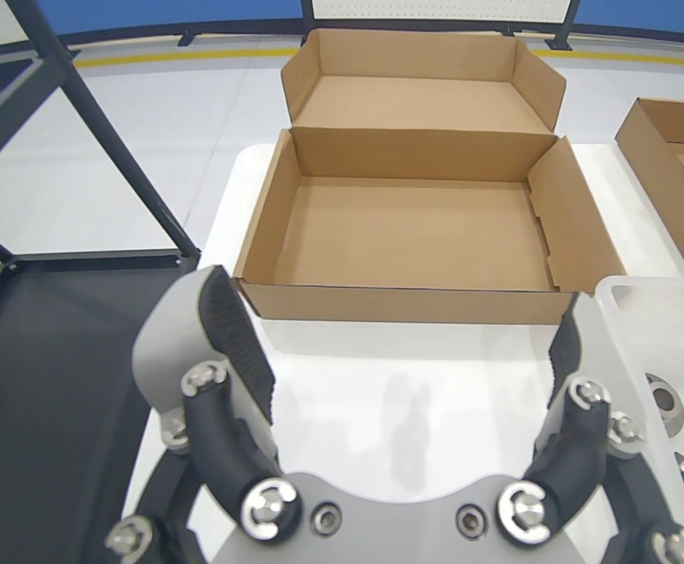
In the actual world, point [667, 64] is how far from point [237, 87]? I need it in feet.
Approximately 7.5 ft.
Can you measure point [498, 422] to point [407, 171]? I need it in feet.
Close to 1.0 ft.
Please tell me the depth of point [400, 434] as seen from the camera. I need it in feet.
The camera is 0.9 ft from point [400, 434].
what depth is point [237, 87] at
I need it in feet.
Its depth is about 5.8 ft.
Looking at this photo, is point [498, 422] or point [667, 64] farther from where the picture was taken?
It's point [667, 64].
